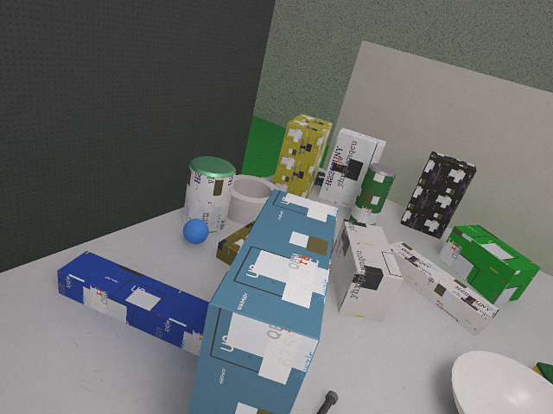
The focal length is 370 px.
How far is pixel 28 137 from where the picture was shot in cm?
62.1

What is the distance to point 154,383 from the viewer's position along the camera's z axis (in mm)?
370

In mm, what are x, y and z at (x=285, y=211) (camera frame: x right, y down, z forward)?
(8, 4, 317)

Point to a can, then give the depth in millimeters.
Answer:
(209, 191), 576 millimeters

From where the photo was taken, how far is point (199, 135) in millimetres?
953

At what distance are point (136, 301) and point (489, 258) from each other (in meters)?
0.561

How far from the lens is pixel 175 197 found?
3.239 ft

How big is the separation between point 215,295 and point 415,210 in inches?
26.26

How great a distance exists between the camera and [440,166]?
29.04 inches

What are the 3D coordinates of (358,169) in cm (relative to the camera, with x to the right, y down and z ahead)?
(17.2, -7.9, 77.8)

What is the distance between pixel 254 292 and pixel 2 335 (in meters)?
0.321

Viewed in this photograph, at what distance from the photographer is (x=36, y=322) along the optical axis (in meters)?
0.400

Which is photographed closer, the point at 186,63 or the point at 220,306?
the point at 220,306

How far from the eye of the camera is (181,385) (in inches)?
14.74

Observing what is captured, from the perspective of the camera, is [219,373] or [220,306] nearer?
[220,306]

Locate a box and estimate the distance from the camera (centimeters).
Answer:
(301, 154), 71.4 centimeters

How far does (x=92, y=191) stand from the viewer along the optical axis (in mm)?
768

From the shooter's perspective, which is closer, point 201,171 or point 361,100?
point 201,171

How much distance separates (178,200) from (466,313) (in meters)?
0.732
